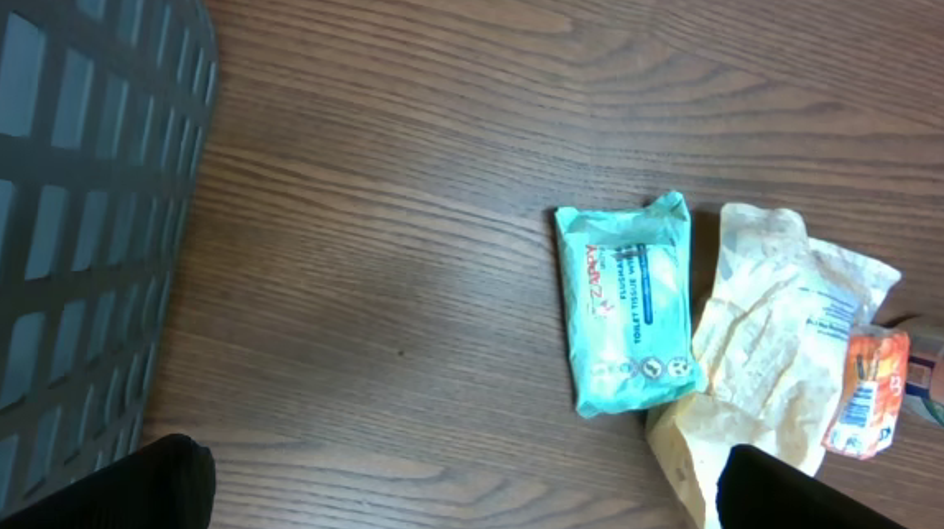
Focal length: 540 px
<question>how far in front of the tool tip is the orange packet at (859, 436), along the approach
Use a full sentence.</question>
<answer>Looking down the gripper's axis, the fingertips are behind the orange packet at (859, 436) by 17 cm.</answer>
<question>Is the gripper currently to the right of the orange packet at (859, 436), so that it must move left? Return a boolean.</question>
<answer>false</answer>
<question>how much further does the gripper need to advance to be level with the teal packet at (625, 247)
Use a full sentence.</question>
<answer>The remaining forward travel before the fingers are even with the teal packet at (625, 247) is 21 cm.</answer>
<question>which way to nudge the arm for the teal packet at (625, 247), left or right
Use a full sentence.</question>
<answer>Horizontally, the teal packet at (625, 247) is offset from the gripper to the right.</answer>
